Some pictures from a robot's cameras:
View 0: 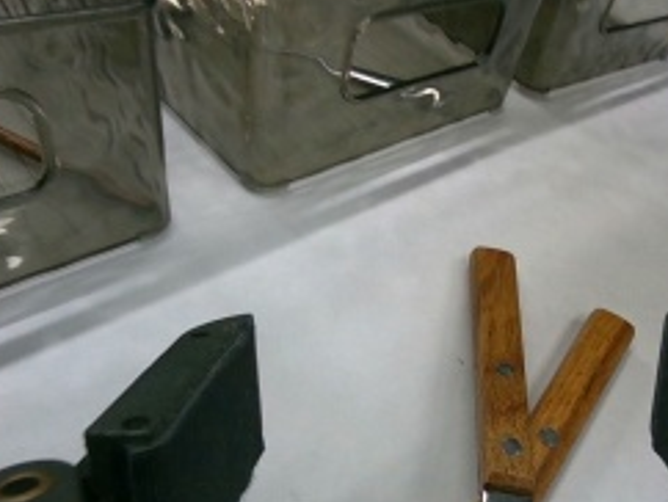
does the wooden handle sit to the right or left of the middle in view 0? right
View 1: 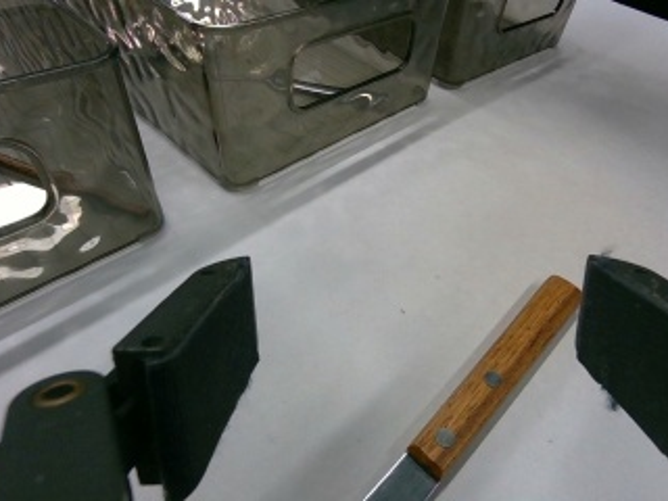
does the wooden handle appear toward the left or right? right
